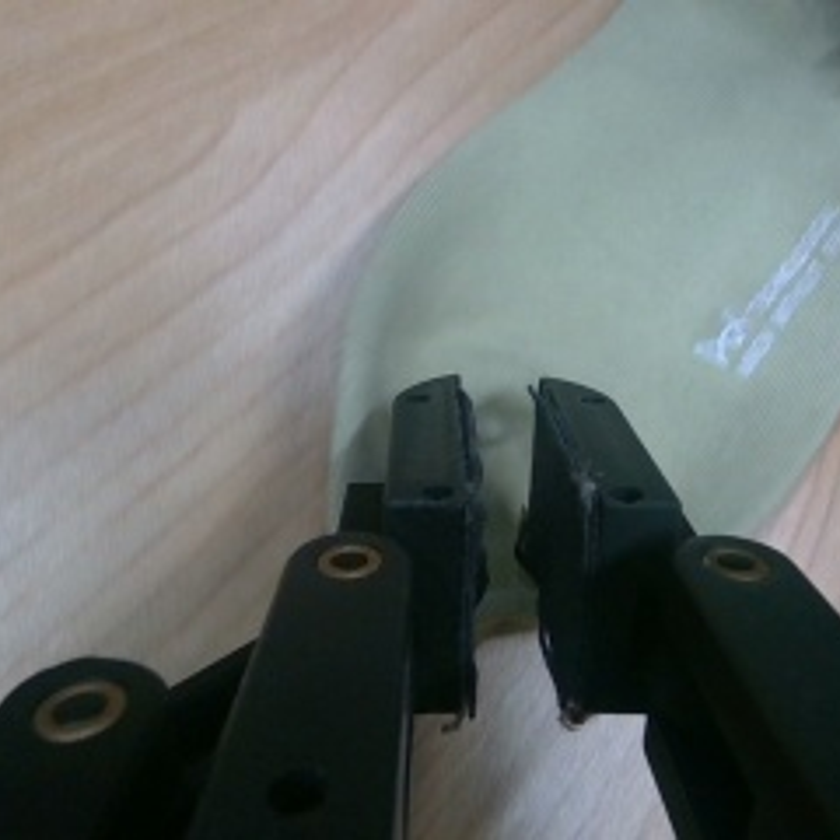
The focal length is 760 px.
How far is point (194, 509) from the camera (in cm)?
10.7
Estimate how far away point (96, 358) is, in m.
0.112
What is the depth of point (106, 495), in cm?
10.6
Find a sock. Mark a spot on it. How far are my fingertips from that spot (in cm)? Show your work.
Where the fingertips would meet: at (492, 471), depth ≈ 11.4 cm
Sock: at (656, 246), depth ≈ 12.4 cm
Ahead = object depth - fingertip depth = 12.4 - 11.4 = 1.0 cm
Right of the fingertips ≈ 2.8 cm
Down from the fingertips ≈ -3.6 cm
Distance = √(ahead² + right² + down²) = √(1.0² + 2.8² + (-3.6)²) = 4.7 cm
